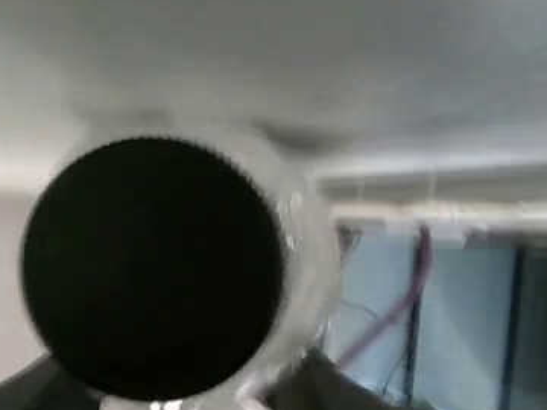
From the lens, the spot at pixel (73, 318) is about 0.073m away.
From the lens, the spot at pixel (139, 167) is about 0.076m away.
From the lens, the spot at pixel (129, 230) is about 0.075m away.
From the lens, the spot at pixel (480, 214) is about 0.250m away.
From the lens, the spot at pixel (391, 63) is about 0.082m away.
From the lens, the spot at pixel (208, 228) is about 0.076m away.
